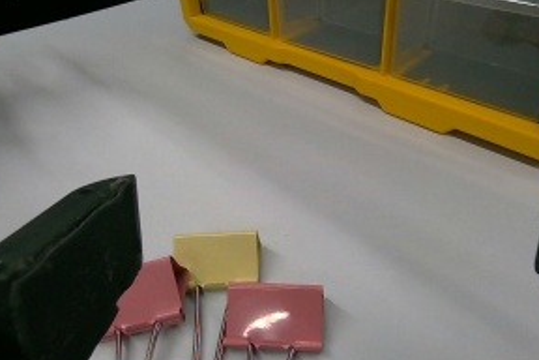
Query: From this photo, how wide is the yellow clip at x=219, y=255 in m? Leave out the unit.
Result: 0.026
